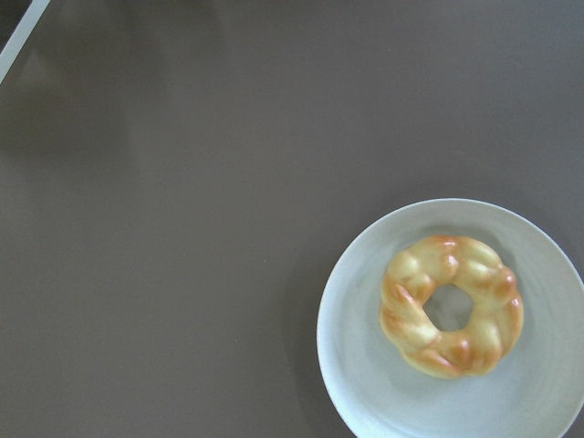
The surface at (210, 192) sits 34 cm from the camera.
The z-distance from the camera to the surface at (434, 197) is 34 cm.
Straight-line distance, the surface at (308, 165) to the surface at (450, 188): 11 cm.
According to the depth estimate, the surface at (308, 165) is 34 cm from the camera.
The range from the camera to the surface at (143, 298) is 33 cm.
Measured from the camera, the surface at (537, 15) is 35 cm away.
